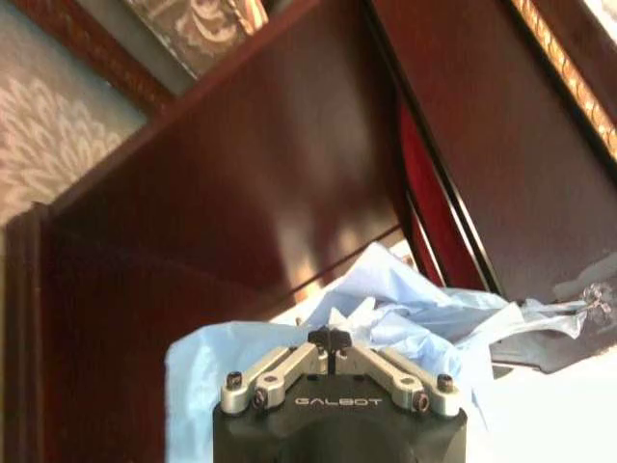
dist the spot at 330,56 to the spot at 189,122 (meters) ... 0.235
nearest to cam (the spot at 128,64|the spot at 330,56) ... spot at 330,56
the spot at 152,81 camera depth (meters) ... 0.828
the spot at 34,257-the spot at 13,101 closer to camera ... spot at 34,257
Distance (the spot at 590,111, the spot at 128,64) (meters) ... 0.893
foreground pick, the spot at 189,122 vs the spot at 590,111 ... spot at 590,111
